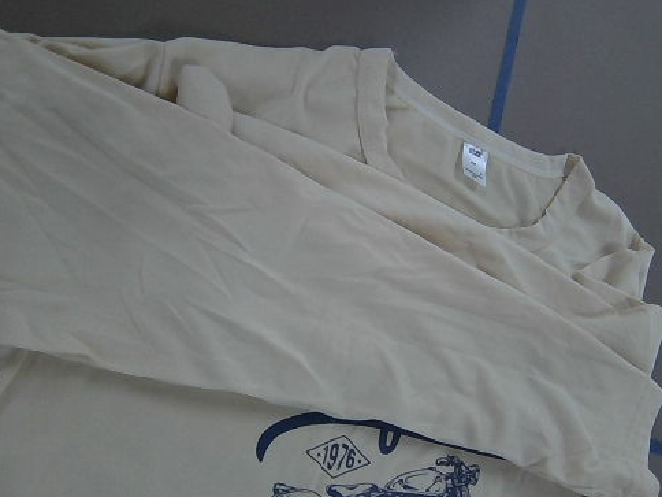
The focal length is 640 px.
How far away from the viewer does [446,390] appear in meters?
0.370

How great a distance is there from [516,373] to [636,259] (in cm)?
13.2

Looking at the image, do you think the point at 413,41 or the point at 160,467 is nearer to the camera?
the point at 160,467

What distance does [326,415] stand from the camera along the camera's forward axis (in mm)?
341

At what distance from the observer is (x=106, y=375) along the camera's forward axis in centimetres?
29.6

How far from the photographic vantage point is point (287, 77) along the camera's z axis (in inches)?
14.04

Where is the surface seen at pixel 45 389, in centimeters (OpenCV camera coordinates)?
(-12.5, 6.2, 28.3)

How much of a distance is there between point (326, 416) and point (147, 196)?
147 millimetres

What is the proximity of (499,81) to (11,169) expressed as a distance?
30.0 centimetres

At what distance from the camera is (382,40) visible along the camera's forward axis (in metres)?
0.390

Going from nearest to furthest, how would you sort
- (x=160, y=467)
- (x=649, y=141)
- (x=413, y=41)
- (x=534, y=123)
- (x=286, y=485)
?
1. (x=160, y=467)
2. (x=286, y=485)
3. (x=413, y=41)
4. (x=534, y=123)
5. (x=649, y=141)

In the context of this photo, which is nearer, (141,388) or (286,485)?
(141,388)

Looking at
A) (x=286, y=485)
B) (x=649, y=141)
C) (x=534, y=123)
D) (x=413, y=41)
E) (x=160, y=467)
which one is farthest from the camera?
(x=649, y=141)

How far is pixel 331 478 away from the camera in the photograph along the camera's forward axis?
0.338 metres

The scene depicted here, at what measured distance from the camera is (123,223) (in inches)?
11.96

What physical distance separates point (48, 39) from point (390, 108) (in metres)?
0.184

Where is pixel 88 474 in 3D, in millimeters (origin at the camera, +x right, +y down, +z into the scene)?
(-108, 101, 286)

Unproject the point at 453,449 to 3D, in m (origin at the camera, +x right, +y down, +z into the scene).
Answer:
(0.074, 0.122, 0.377)

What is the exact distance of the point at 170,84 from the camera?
0.328 m

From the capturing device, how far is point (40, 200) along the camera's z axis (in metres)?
0.290

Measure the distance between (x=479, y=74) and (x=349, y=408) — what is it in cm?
23.4

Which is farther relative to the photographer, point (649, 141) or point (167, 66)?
point (649, 141)

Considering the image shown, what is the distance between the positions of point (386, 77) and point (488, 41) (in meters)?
0.093
